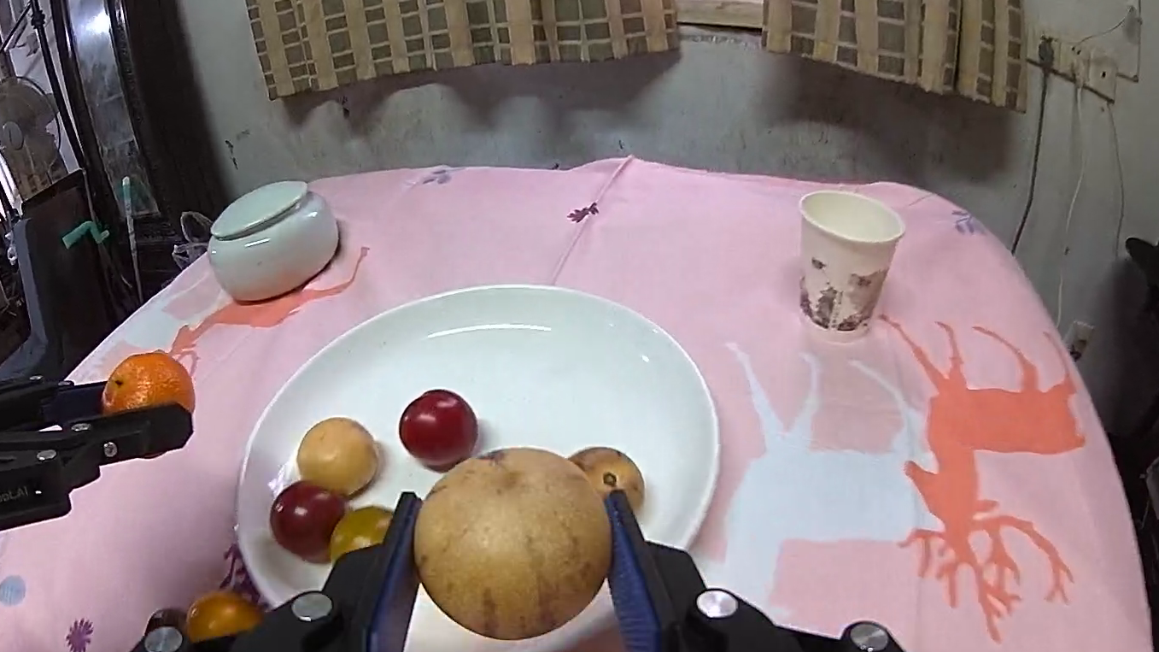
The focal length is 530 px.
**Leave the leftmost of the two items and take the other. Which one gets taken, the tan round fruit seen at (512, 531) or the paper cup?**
the paper cup

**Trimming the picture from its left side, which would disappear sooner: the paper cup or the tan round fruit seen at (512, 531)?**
the tan round fruit

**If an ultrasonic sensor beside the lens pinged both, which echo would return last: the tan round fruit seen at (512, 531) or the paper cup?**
the paper cup

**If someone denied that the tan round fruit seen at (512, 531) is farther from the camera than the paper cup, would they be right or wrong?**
right

